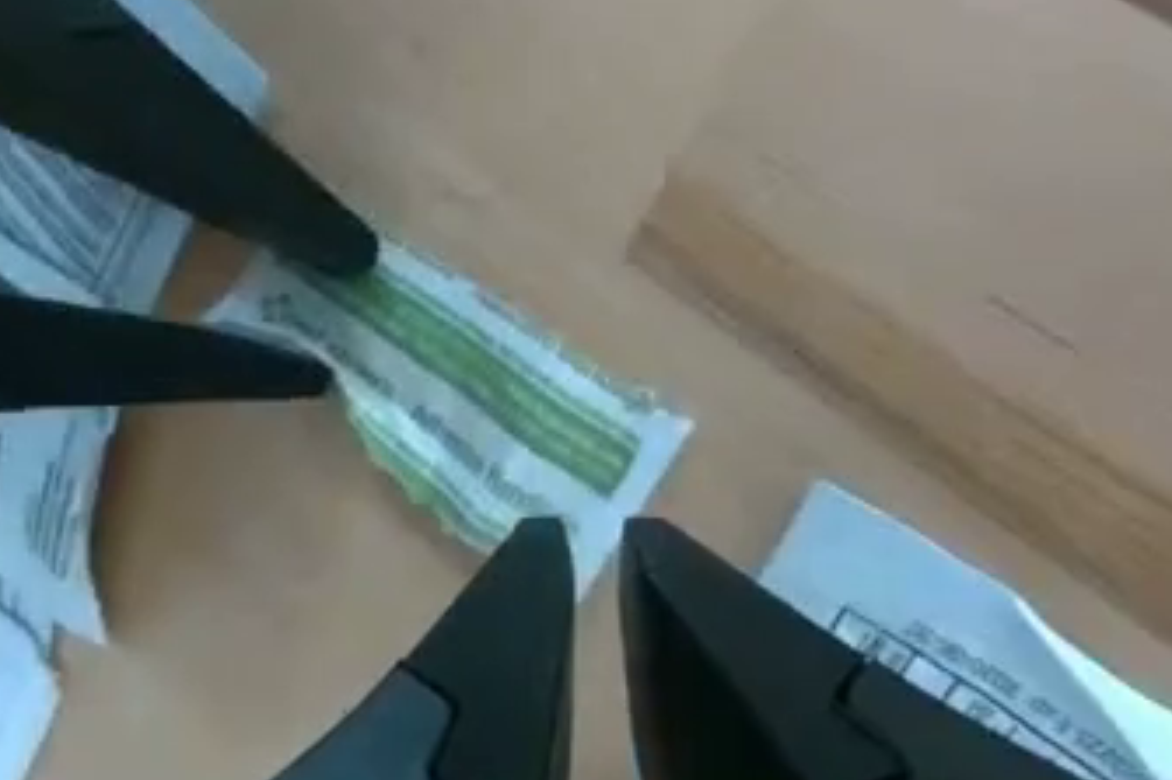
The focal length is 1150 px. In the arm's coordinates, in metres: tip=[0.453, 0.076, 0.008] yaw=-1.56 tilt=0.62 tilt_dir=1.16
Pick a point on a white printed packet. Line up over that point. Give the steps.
White printed packet: at (509, 438)
Where the gripper would land: (678, 556)
Offset right in the image ≈ -0.021 m
Offset up in the image ≈ 0.010 m
Image right, in the arm's axes = (cos(yaw), sin(yaw)) = (cos(-1.56), sin(-1.56)) = (0.011, -1.000)
Image up, in the arm's axes = (-sin(yaw), cos(yaw)) = (1.000, 0.011)
Move = offset right × image right + offset up × image up = -0.021 × (0.011, -1.000) + 0.010 × (1.000, 0.011) = (0.010, 0.021) m
Target = tip + move = (0.453, 0.076) + (0.010, 0.021) = (0.463, 0.097) m
Distance to move = √(0.010² + 0.021²) = 0.023 m
Lined up to begin with (within 0.02 m)? 0.023 ≥ 0.02, so no
